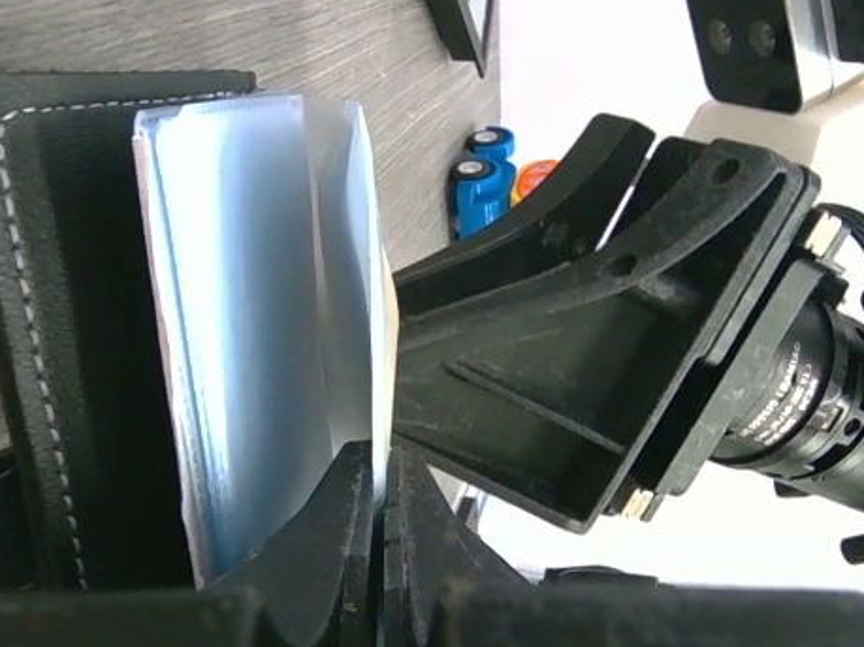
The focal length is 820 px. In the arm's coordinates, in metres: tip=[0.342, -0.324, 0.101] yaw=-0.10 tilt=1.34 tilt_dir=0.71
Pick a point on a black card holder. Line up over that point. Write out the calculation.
Black card holder: pixel (53, 516)
Going straight down, the gripper lands at: (3, 430)
Gap right in the picture ≈ -0.053 m, after correcting for the viewing angle (in raw pixels, the point is right of the landing spot)
Gap up in the picture ≈ 0.002 m
Picture right, in the arm's axes = (cos(yaw), sin(yaw)) = (cos(-0.10), sin(-0.10)) = (0.995, -0.100)
Picture up, in the arm's axes = (-sin(yaw), cos(yaw)) = (0.100, 0.995)
Move = gap right × picture right + gap up × picture up = -0.053 × (0.995, -0.100) + 0.002 × (0.100, 0.995) = (-0.053, 0.007) m
Goal = tip + move = (0.342, -0.324) + (-0.053, 0.007) = (0.289, -0.317) m
Length of the move = √((-0.053)² + 0.007²) = 0.053 m
Lined up to begin with (within 0.02 m)? 0.053 ≥ 0.02, so no
